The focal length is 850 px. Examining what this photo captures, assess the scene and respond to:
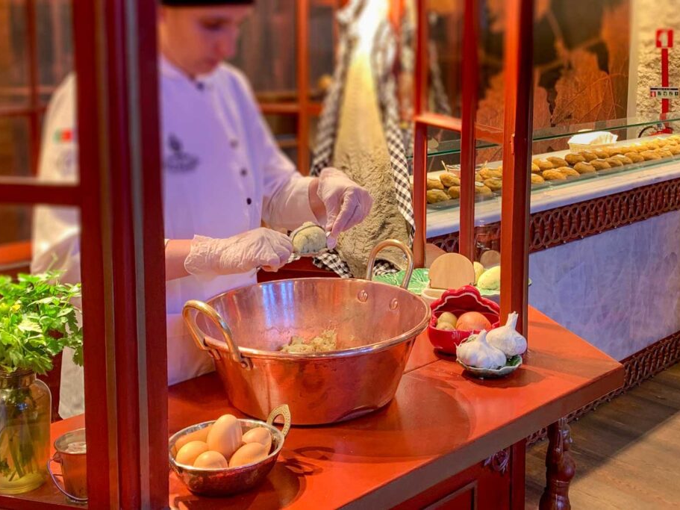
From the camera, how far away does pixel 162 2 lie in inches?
38.5

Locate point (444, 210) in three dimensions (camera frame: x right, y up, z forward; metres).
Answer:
(0.24, 0.10, 1.94)

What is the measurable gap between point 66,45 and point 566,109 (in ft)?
4.00

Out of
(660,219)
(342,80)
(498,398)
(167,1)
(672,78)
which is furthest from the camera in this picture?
(660,219)

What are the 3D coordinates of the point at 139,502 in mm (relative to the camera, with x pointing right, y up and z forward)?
(-271, -333, 1146)

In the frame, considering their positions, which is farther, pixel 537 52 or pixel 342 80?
pixel 537 52

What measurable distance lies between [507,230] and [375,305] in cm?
33

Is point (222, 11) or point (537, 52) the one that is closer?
point (222, 11)

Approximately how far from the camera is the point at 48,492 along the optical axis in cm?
125

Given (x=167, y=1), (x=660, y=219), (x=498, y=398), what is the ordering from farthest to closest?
(x=660, y=219) → (x=498, y=398) → (x=167, y=1)

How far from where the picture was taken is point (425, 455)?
53.9 inches

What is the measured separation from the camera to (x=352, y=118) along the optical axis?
3.93ft

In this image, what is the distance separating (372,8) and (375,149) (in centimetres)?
22

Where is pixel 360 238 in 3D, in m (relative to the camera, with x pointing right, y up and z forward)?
(0.04, 0.03, 1.68)

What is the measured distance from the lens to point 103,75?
0.94 metres

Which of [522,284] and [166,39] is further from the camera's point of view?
[522,284]

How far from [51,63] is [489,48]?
2.93 feet

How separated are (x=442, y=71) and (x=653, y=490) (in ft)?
6.80

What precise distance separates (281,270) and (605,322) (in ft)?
7.40

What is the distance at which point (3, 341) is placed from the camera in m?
1.23

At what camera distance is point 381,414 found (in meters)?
1.51

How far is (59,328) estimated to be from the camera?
1.26m

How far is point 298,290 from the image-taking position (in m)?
1.63
